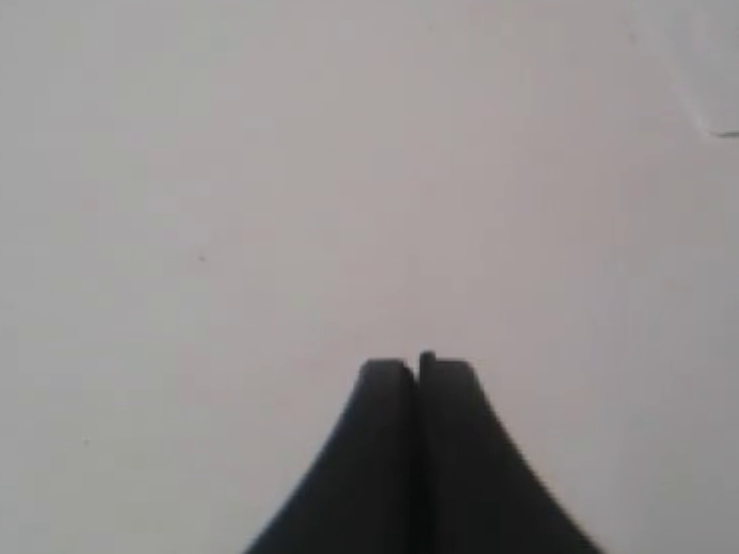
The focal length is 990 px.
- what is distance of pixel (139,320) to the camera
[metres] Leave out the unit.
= 0.339
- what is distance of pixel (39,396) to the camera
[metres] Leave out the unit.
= 0.323
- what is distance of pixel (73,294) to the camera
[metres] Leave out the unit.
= 0.349
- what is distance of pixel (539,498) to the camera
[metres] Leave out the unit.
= 0.087
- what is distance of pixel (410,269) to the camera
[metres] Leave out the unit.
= 0.342
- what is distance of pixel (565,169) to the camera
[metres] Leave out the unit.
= 0.367
